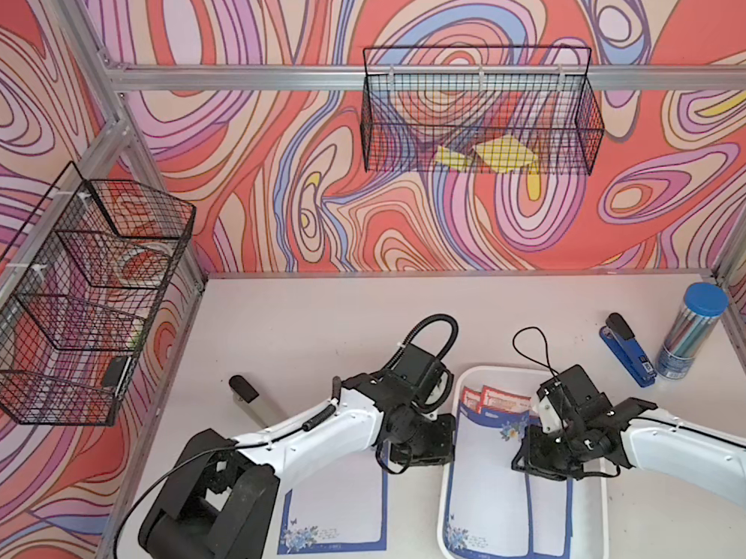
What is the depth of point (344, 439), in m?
0.587
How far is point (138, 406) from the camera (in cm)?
104.1
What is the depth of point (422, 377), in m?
0.734
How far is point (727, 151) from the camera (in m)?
1.052
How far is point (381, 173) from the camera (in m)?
1.092
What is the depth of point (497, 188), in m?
1.118
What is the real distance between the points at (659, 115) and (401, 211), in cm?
51.9
